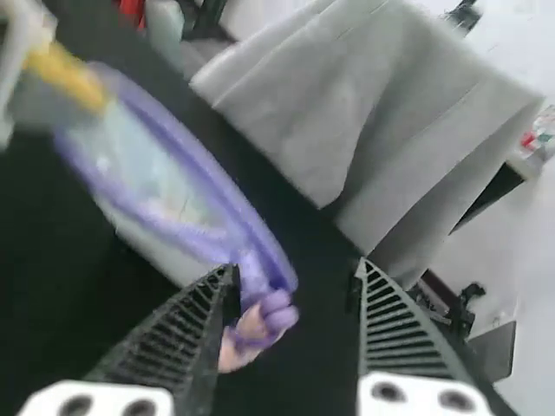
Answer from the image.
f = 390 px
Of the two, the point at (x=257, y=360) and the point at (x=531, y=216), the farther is the point at (x=531, y=216).
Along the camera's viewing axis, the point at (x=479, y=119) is 595 millimeters out.
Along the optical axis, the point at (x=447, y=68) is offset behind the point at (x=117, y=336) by 229 millimeters.
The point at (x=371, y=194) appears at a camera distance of 657 millimeters.
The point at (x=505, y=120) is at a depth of 583 millimeters.
